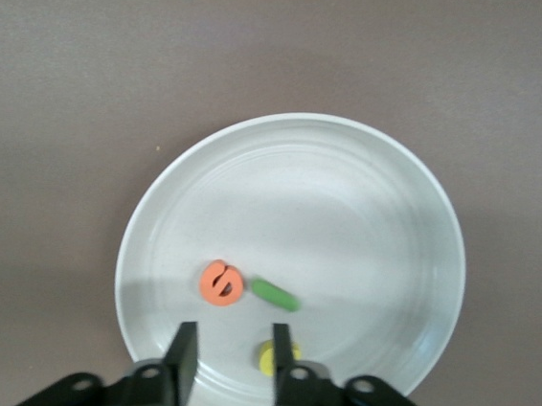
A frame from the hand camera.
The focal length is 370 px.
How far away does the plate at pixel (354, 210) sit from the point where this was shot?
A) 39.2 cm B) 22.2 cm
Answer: B)
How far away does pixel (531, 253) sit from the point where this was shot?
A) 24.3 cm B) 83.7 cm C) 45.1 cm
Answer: A)
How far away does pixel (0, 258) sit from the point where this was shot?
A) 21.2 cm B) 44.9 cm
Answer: A)
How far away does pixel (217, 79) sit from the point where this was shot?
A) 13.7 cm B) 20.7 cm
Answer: B)
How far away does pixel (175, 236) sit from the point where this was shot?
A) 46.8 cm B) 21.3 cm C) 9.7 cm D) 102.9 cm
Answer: B)
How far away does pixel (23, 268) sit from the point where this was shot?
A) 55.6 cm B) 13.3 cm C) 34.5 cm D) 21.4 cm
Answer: D)
